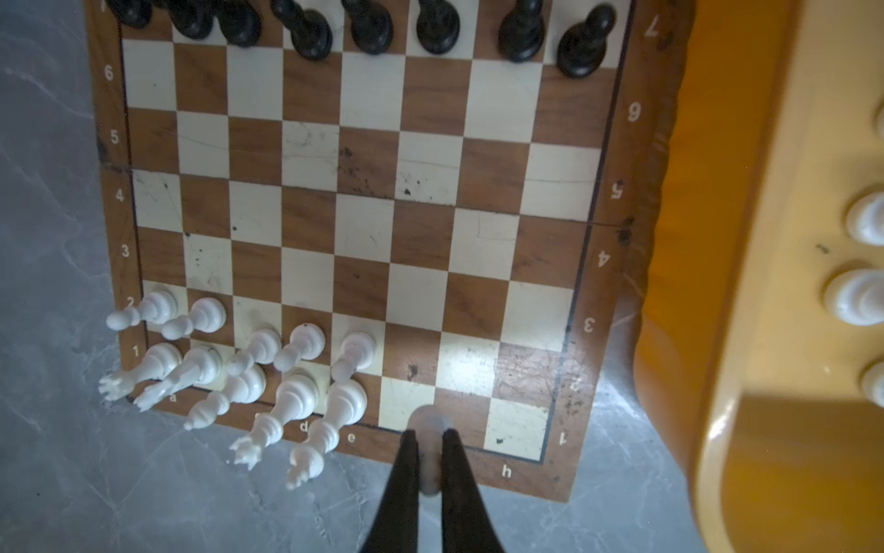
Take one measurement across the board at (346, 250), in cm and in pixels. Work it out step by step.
True span ≈ 24.0 cm
Edges: (108, 250), (625, 250)
Span in the image = 625 - 108 = 517 px
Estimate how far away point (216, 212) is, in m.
0.143
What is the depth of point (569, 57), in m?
0.105
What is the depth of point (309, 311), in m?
0.145
